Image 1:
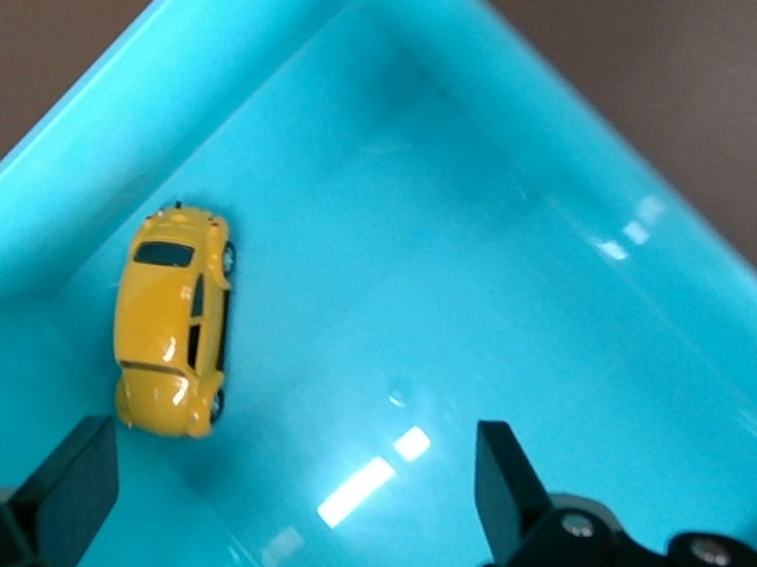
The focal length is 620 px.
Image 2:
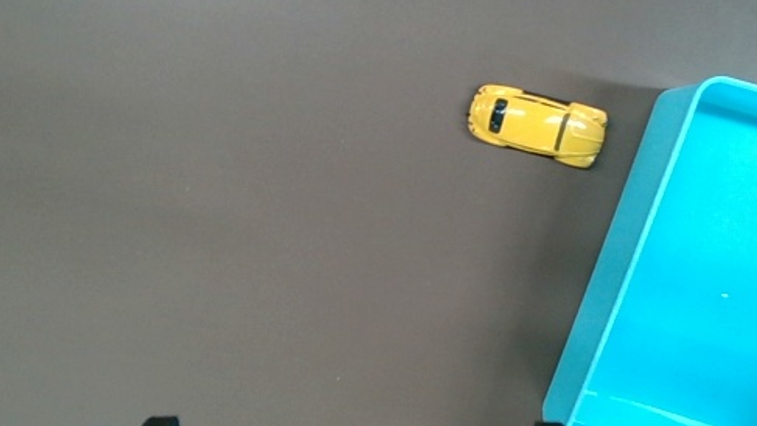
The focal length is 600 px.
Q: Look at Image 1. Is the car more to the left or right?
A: left
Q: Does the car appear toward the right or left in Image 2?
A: right
